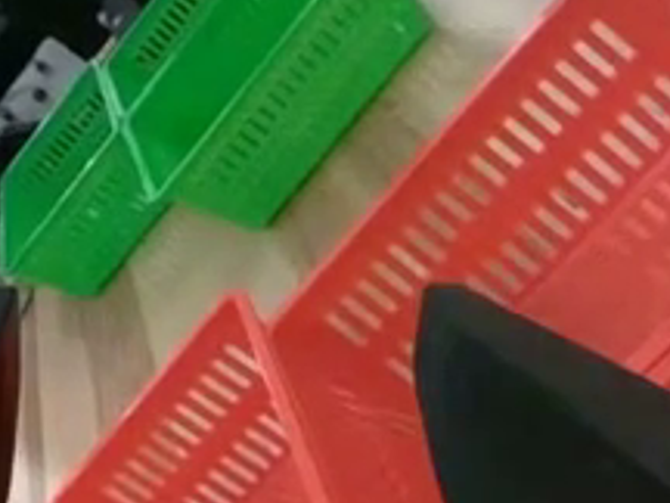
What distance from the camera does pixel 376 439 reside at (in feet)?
1.051

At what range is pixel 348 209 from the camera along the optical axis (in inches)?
17.90

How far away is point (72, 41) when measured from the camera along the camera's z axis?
1.184m

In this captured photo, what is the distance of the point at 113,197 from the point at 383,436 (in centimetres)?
31.0

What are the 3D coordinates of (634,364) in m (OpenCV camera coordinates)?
(0.057, 0.022, 0.217)

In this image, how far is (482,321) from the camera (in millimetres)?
100

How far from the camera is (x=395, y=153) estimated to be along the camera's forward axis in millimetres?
450

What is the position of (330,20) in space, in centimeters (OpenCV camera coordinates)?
(-0.3, -10.4, 45.6)

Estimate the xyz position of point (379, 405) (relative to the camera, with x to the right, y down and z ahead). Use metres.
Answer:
(0.012, 0.049, 0.339)

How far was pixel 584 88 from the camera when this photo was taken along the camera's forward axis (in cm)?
31.4

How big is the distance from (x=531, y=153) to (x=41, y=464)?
0.350m

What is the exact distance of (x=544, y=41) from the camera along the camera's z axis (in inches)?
12.05

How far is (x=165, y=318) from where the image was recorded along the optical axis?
0.529 metres

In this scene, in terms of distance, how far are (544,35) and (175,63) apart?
0.320 m

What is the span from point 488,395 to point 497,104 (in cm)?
22.7

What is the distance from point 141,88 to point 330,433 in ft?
1.271

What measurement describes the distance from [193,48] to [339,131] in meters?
0.142

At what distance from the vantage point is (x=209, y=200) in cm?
47.7
